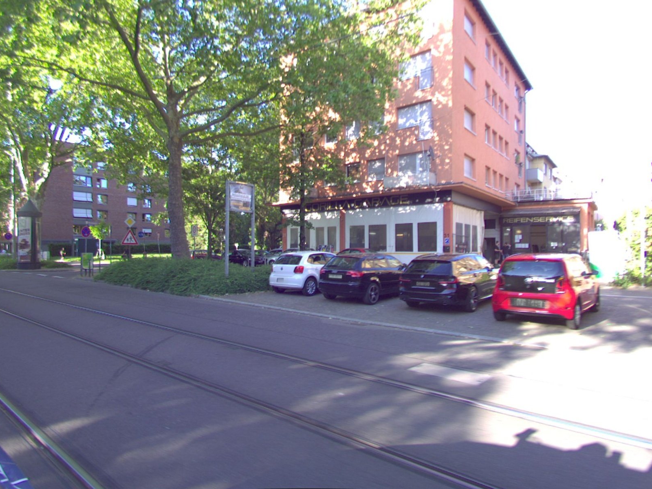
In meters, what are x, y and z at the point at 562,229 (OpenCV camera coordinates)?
(16.49, -1.04, 29.17)

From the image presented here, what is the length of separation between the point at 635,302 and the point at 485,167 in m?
17.6

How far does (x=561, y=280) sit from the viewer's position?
8.28 metres

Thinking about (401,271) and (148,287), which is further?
(148,287)

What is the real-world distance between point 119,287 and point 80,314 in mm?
7799

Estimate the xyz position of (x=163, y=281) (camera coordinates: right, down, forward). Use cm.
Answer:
(-616, 135, 1515)

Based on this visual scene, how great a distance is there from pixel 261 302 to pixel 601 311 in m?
8.83

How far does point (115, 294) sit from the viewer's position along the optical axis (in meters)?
13.4

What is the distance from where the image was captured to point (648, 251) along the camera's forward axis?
15328 mm

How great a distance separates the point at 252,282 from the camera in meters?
14.5

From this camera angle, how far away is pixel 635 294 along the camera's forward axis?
1313 cm

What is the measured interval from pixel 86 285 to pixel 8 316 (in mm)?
8615

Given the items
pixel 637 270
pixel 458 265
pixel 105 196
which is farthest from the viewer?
pixel 105 196

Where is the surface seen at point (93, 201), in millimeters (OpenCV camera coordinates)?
(-44359, -7945, 75550)

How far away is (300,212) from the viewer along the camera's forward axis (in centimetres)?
2463

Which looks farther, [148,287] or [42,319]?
[148,287]

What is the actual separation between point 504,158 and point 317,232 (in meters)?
15.6

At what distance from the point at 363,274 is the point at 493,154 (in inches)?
863

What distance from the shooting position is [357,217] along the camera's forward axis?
26.6 metres

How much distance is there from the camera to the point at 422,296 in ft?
33.7

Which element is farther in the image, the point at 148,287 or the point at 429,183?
the point at 429,183

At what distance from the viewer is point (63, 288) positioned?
50.6 feet

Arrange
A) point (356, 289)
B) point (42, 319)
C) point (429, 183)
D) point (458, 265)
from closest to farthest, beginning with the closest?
point (42, 319) → point (458, 265) → point (356, 289) → point (429, 183)
